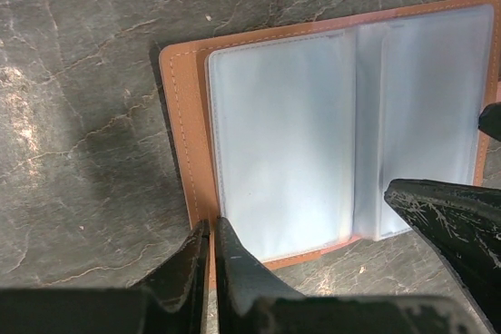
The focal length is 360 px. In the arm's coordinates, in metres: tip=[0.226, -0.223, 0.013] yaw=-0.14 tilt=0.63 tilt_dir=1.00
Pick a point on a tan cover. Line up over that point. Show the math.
Tan cover: at (183, 59)
Spot straight below the gripper: (209, 227)
Offset right in the image ≈ -0.008 m
Offset up in the image ≈ 0.067 m
Image right, in the arm's axes = (cos(yaw), sin(yaw)) = (cos(-0.14), sin(-0.14)) = (0.990, -0.140)
Image up, in the arm's axes = (-sin(yaw), cos(yaw)) = (0.140, 0.990)
Move = offset right · image right + offset up · image up = -0.008 · (0.990, -0.140) + 0.067 · (0.140, 0.990) = (0.001, 0.067) m
Target = tip + move = (0.226, -0.223) + (0.001, 0.067) = (0.227, -0.156) m
Distance to move = √(0.001² + 0.067²) = 0.067 m
Lined up before the move (within 0.02 m)? 0.067 ≥ 0.02, so no
